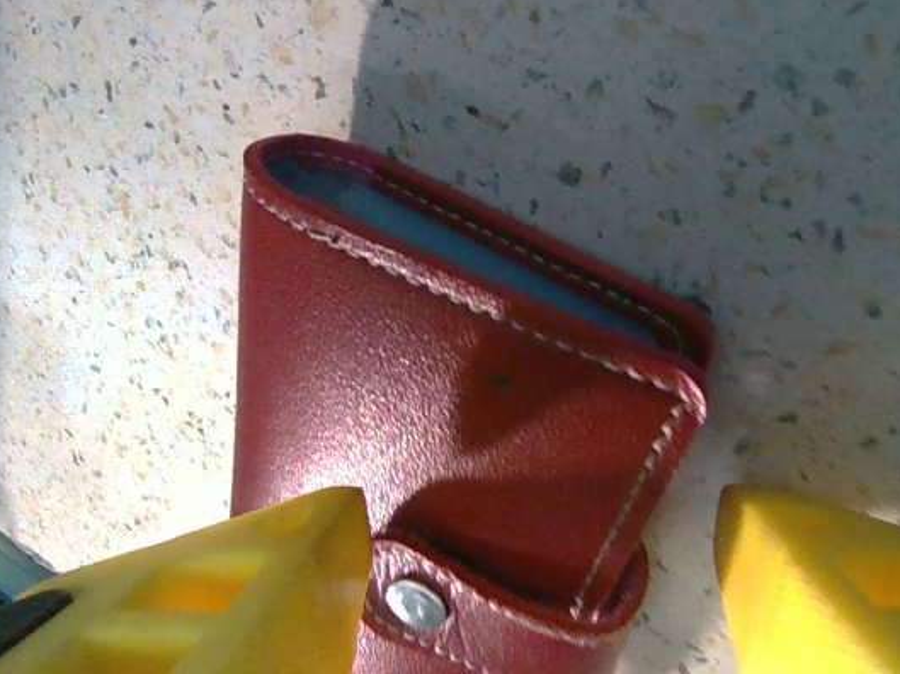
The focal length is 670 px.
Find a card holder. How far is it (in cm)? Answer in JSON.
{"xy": [444, 359], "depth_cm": 8.6}
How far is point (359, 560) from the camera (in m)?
0.089
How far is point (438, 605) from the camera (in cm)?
9.7
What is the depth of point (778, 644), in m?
0.071
